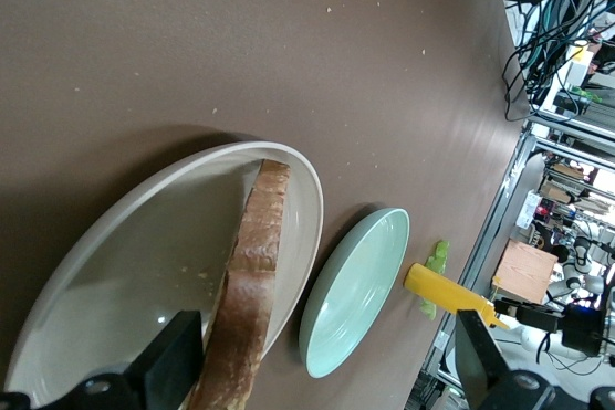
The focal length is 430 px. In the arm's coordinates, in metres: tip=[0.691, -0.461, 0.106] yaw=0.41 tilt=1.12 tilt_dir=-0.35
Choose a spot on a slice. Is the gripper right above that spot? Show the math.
Slice: pixel (239, 328)
Going straight down, the gripper lands at: (261, 275)
Error right in the picture ≈ -0.023 m
Error up in the picture ≈ 0.002 m
Picture right, in the arm's axes = (cos(yaw), sin(yaw)) = (cos(0.41), sin(0.41)) = (0.917, 0.399)
Picture up, in the arm's axes = (-sin(yaw), cos(yaw)) = (-0.399, 0.917)
Move = error right × picture right + error up × picture up = -0.023 × (0.917, 0.399) + 0.002 × (-0.399, 0.917) = (-0.022, -0.007) m
Target = tip + move = (0.691, -0.461) + (-0.022, -0.007) = (0.669, -0.468) m
Length of the move = √((-0.022)² + (-0.007)²) = 0.023 m
Lined up (within 0.02 m)? 0.023 ≥ 0.02, so no
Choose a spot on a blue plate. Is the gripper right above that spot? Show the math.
Blue plate: pixel (357, 276)
Going straight down, the gripper lands at: (261, 275)
Error right in the picture ≈ 0.165 m
Error up in the picture ≈ -0.289 m
Picture right, in the arm's axes = (cos(yaw), sin(yaw)) = (cos(0.41), sin(0.41)) = (0.917, 0.399)
Picture up, in the arm's axes = (-sin(yaw), cos(yaw)) = (-0.399, 0.917)
Move = error right × picture right + error up × picture up = 0.165 × (0.917, 0.399) + (-0.289) × (-0.399, 0.917) = (0.267, -0.199) m
Target = tip + move = (0.691, -0.461) + (0.267, -0.199) = (0.958, -0.660) m
Length of the move = √(0.267² + (-0.199)²) = 0.333 m
Lined up (within 0.02 m)? 0.333 ≥ 0.02, so no
